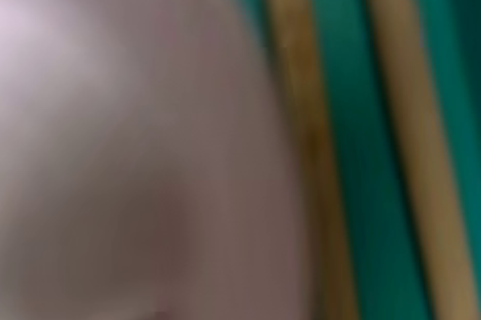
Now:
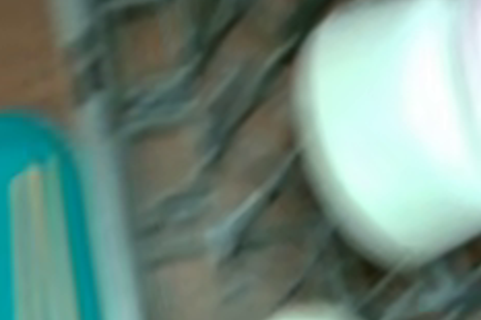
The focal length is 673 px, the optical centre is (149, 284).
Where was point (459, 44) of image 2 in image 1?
out of view
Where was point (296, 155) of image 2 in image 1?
out of view
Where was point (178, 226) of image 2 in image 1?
out of view
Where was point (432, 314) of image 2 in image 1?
out of view
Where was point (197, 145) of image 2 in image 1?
out of view
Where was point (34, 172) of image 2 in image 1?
out of view
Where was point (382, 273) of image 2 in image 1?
out of view
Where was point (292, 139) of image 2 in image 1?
out of view
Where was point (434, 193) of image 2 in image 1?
out of view
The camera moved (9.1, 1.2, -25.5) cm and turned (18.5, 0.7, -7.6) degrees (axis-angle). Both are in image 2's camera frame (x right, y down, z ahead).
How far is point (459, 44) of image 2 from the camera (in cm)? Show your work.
Match in image 1: out of view, so can't triangulate
Estimated depth ≈ 25.4 cm
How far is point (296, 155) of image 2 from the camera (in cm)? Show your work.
Match in image 1: out of view, so can't triangulate
Estimated depth ≈ 35.7 cm
